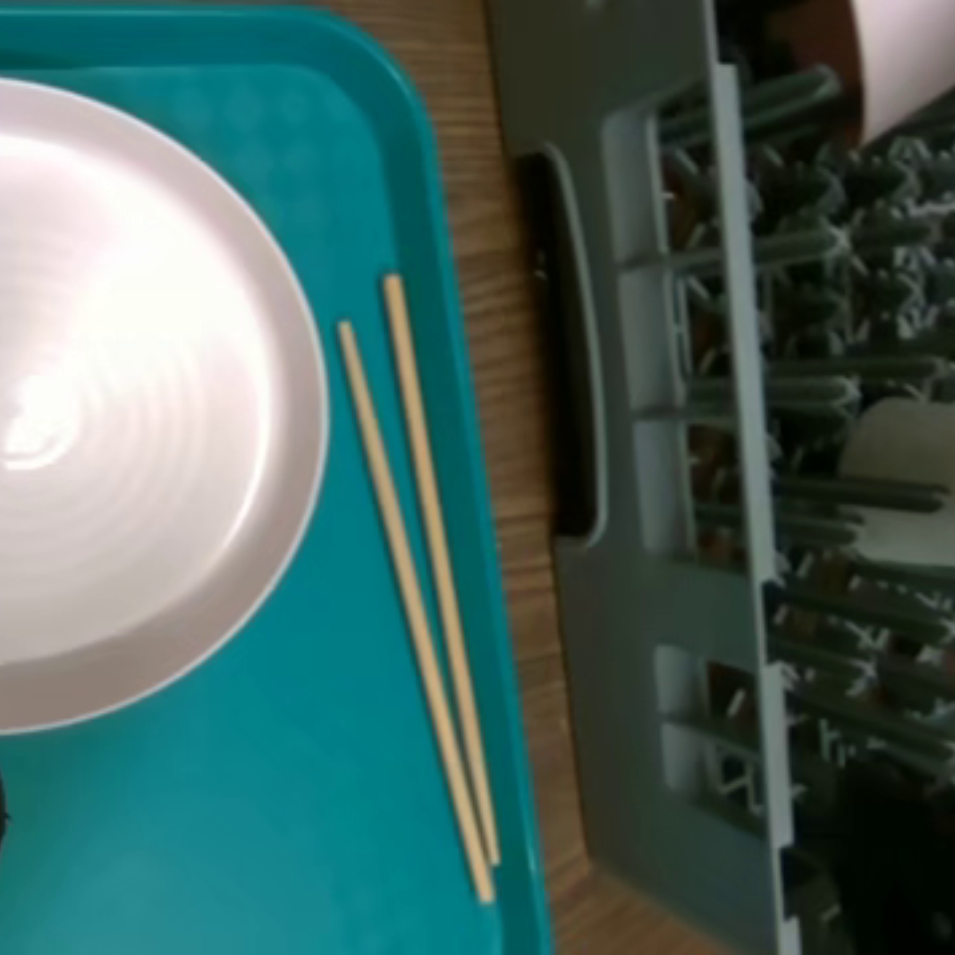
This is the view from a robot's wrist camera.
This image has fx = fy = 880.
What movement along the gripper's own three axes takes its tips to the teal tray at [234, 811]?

Left 6.4 cm, down 16.8 cm and forward 15.1 cm.

